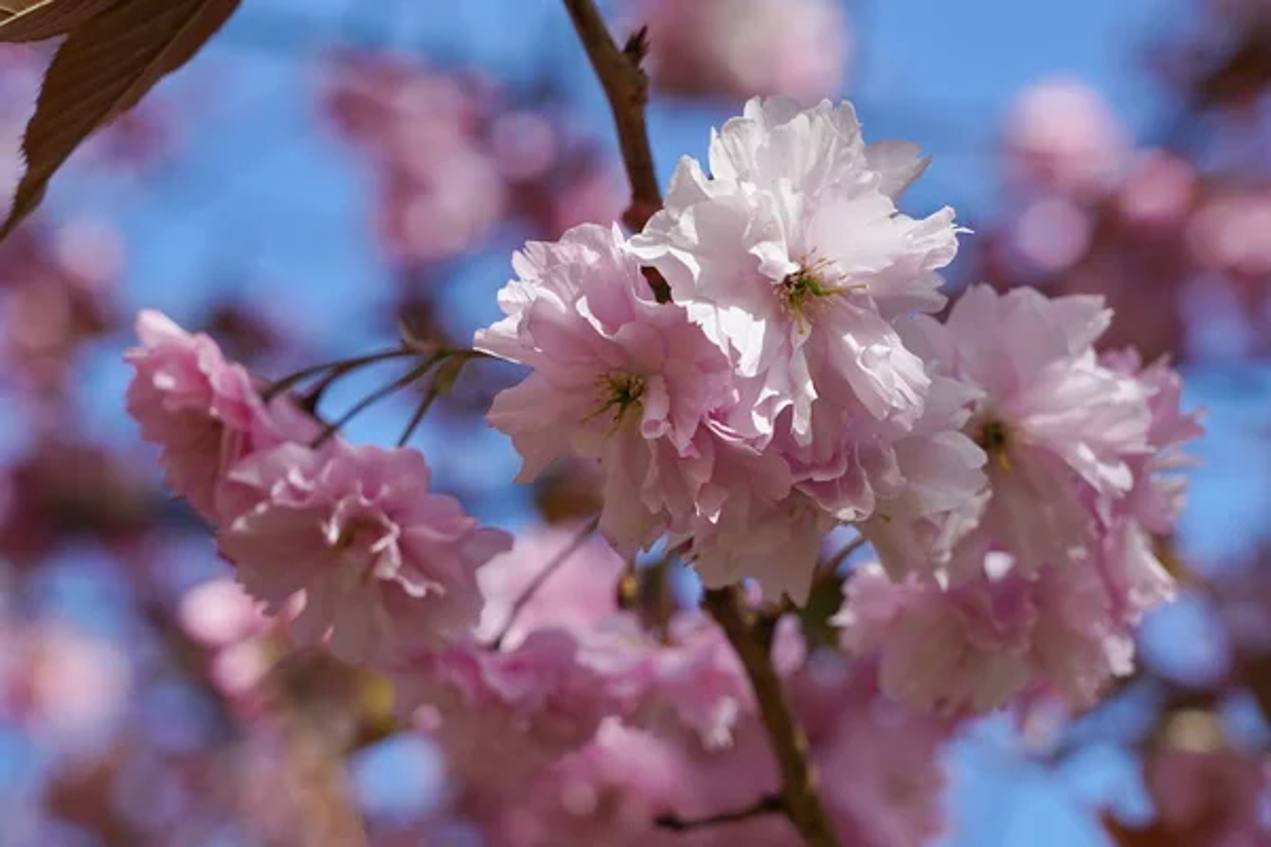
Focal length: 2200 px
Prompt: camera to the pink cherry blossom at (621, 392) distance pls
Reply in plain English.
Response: The pink cherry blossom at (621, 392) is at a depth of 31.6 cm.

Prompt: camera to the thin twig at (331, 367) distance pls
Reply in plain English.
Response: The thin twig at (331, 367) is at a depth of 37.1 cm.

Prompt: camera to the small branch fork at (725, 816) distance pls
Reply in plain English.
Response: The small branch fork at (725, 816) is at a depth of 39.2 cm.

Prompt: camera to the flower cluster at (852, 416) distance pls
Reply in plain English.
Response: The flower cluster at (852, 416) is at a depth of 31.5 cm.

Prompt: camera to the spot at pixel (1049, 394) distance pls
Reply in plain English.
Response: The spot at pixel (1049, 394) is at a depth of 35.5 cm.

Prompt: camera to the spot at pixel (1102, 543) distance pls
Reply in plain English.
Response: The spot at pixel (1102, 543) is at a depth of 36.7 cm.

